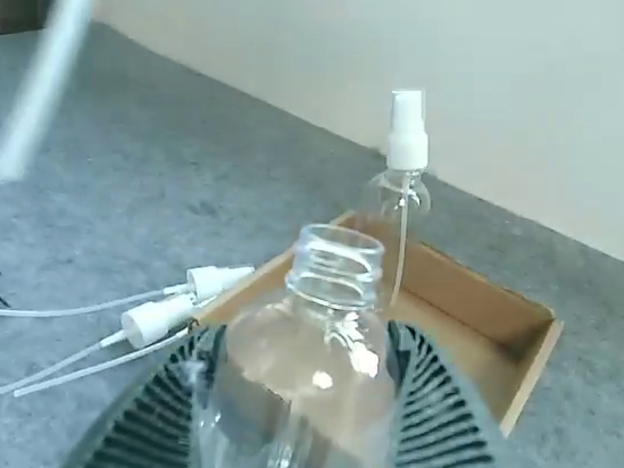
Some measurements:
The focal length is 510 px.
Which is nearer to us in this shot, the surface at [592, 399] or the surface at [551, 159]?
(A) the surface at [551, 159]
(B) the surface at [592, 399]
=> (B) the surface at [592, 399]
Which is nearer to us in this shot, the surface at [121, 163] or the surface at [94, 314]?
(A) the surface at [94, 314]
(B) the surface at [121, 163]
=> (A) the surface at [94, 314]
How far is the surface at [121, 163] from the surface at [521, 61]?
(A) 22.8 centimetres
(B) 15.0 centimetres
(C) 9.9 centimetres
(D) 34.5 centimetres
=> (D) 34.5 centimetres
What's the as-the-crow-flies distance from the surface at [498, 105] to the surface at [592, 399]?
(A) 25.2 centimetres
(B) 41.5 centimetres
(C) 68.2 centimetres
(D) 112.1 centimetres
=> (A) 25.2 centimetres
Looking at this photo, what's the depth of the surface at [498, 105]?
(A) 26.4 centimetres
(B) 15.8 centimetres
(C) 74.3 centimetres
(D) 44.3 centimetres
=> (D) 44.3 centimetres
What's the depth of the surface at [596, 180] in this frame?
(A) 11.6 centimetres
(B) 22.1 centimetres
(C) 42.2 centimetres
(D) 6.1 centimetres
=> (C) 42.2 centimetres
